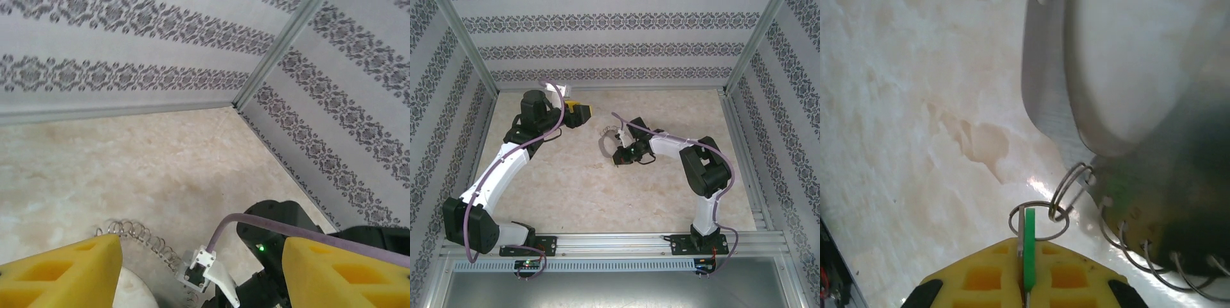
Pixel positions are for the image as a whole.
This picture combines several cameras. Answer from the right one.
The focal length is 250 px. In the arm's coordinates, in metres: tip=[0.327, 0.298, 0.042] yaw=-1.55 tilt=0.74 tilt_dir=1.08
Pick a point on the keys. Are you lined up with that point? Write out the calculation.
Keys: pixel (1029, 230)
Where the gripper would land if it went straight down: (1065, 228)
Gap right in the image ≈ 0.016 m (measured parallel to the ground, though from here the point appears left of the landing spot)
Gap up in the image ≈ 0.019 m
Image right, in the arm's axes = (cos(yaw), sin(yaw)) = (cos(-1.55), sin(-1.55)) = (0.021, -1.000)
Image up, in the arm's axes = (-sin(yaw), cos(yaw)) = (1.000, 0.021)
Move = gap right * image right + gap up * image up = 0.016 * (0.021, -1.000) + 0.019 * (1.000, 0.021) = (0.019, -0.016) m
Goal = tip + move = (0.327, 0.298) + (0.019, -0.016) = (0.346, 0.282) m
Distance to move = sqrt(0.019^2 + (-0.016)^2) = 0.025 m
Lined up (within 0.02 m)? 0.025 >= 0.02, so no
